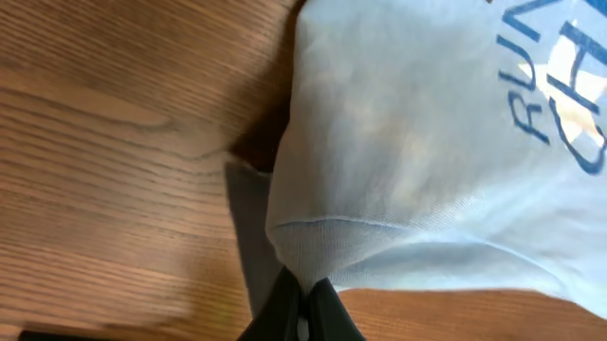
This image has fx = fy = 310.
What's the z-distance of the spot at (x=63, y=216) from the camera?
It's roughly 200 mm from the lens.
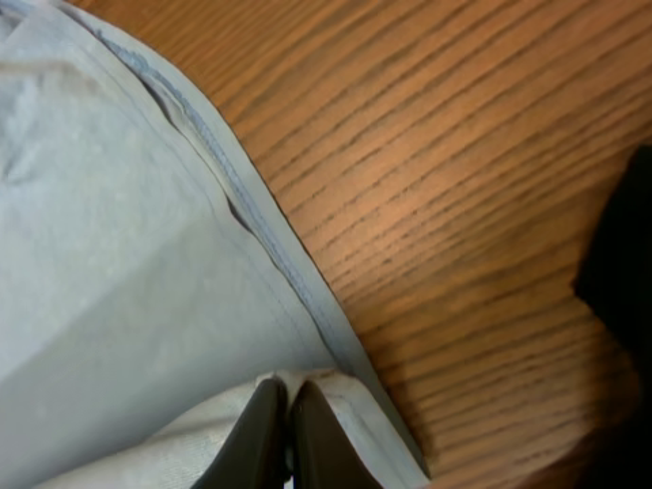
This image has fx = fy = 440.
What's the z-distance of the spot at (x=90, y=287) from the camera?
It's roughly 229 mm from the lens.
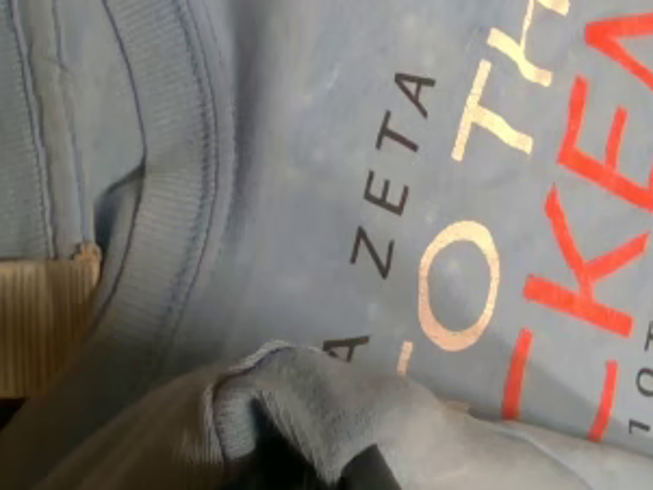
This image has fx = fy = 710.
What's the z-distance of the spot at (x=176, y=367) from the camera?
It's roughly 166 mm from the lens.
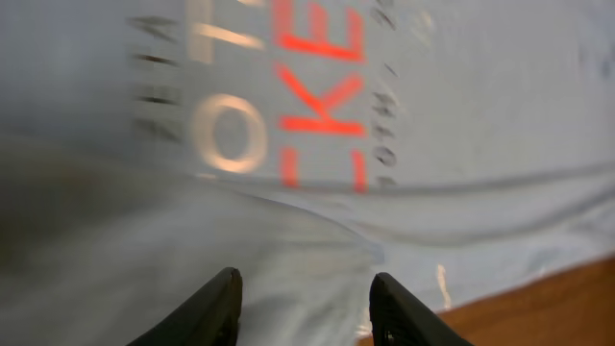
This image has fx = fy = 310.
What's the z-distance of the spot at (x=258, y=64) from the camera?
It's roughly 167 mm from the lens.
